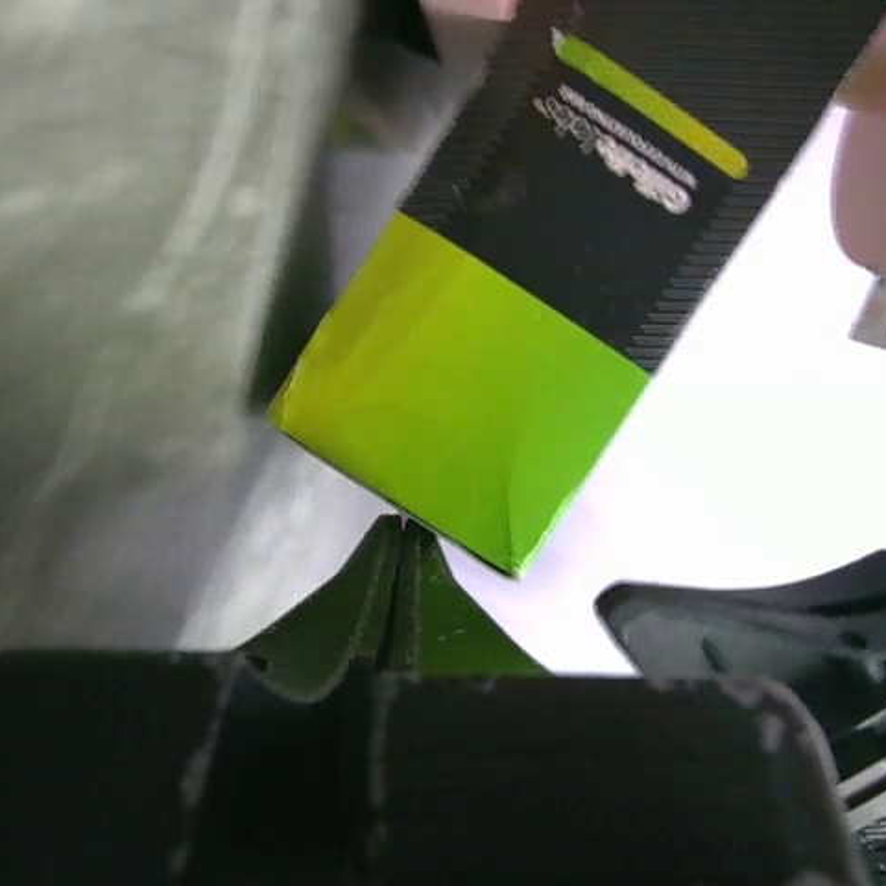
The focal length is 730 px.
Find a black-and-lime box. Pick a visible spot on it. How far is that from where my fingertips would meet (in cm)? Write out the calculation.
Where the fingertips would meet: at (406, 533), depth ≈ 14.9 cm
Black-and-lime box: at (628, 130), depth ≈ 12.4 cm
Forward = object depth − fingertip depth = 12.4 − 14.9 = -2.5 cm
Right of the fingertips ≈ 3.9 cm
Down from the fingertips ≈ -7.3 cm
Distance = √(forward² + right² + down²) = √((-2.5)² + 3.9² + (-7.3)²) = 8.6 cm
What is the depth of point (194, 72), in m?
0.08
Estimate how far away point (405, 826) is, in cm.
2.9
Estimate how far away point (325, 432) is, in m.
0.13
